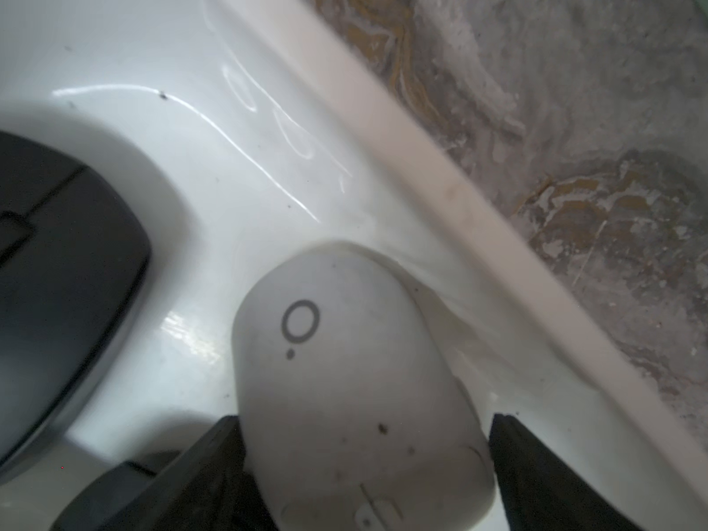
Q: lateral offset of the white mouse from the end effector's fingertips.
Left by 0.1 cm

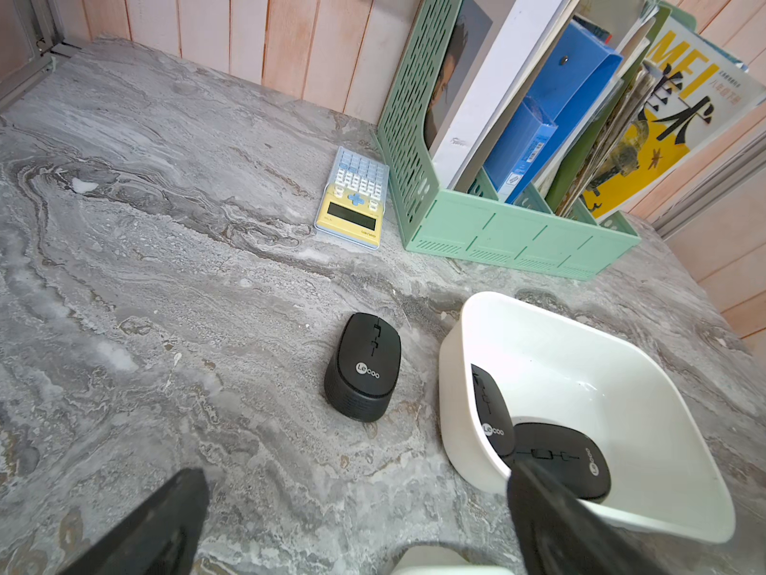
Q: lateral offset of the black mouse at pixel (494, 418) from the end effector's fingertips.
Right by 11.3 cm

